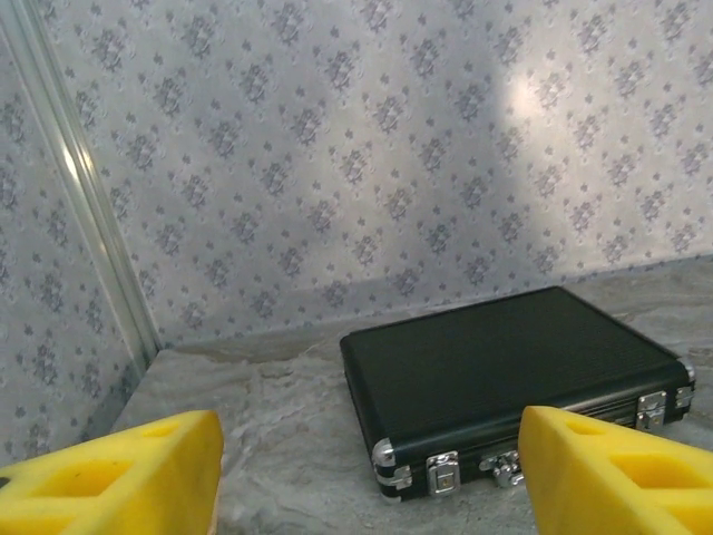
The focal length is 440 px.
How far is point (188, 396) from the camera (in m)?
0.562
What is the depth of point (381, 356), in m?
0.468
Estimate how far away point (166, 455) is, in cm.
7.2
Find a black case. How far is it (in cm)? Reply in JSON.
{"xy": [441, 383], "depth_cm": 41.3}
